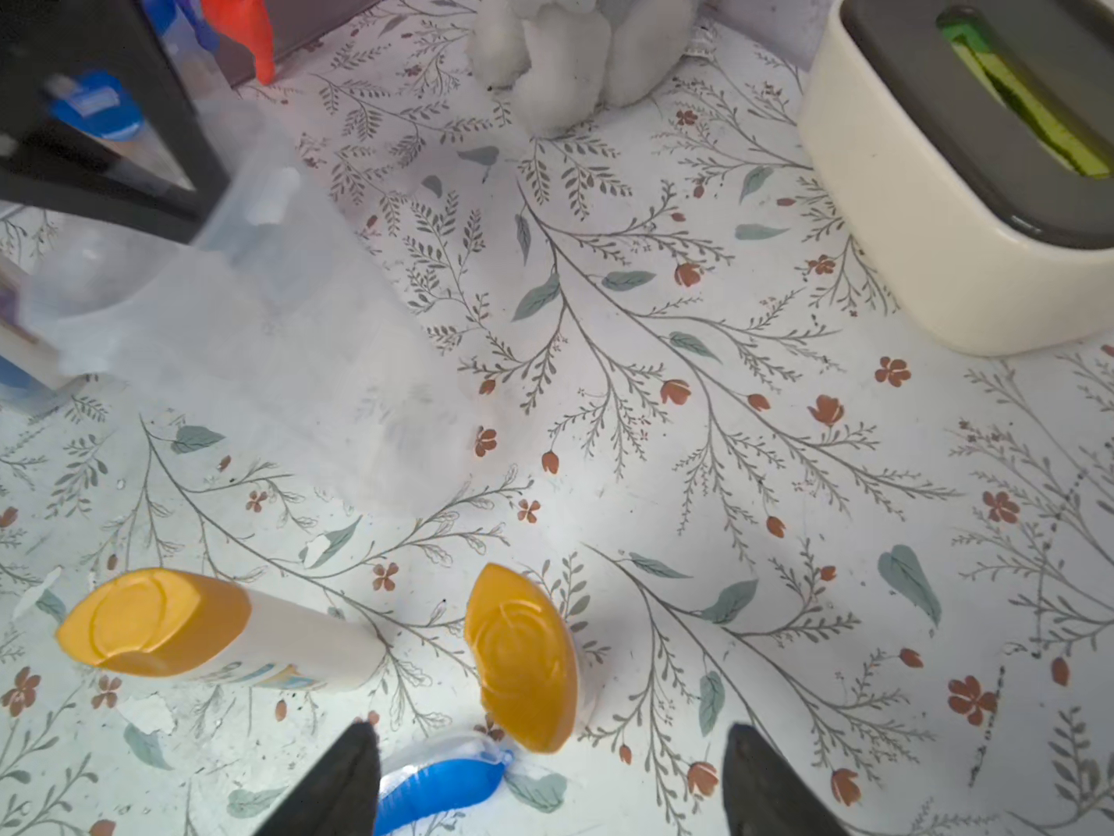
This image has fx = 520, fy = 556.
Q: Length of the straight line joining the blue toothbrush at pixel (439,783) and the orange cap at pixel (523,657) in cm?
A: They're about 12.0 cm apart.
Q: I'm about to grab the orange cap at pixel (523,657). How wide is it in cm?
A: The orange cap at pixel (523,657): about 2.3 cm.
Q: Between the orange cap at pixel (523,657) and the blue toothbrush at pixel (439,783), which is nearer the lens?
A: Should be the orange cap.
